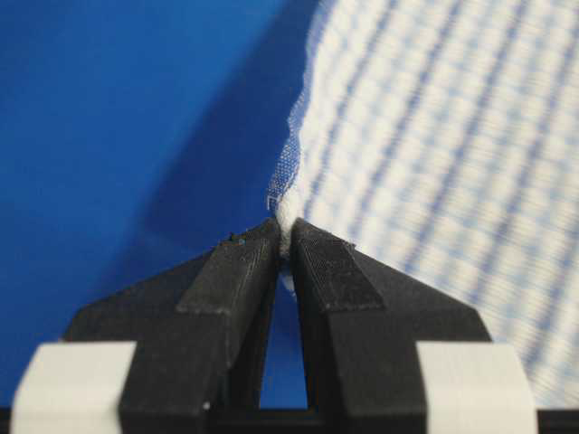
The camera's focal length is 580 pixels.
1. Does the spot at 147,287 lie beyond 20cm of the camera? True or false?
false
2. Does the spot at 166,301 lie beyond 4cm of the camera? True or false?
true
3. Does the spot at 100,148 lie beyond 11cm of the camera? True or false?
true
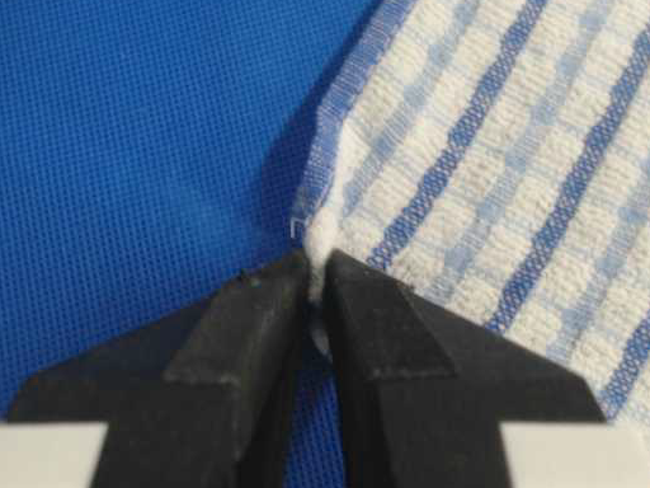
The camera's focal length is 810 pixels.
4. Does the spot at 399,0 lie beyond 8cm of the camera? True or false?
true
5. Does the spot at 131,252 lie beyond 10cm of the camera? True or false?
true
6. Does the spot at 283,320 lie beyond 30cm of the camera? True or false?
false
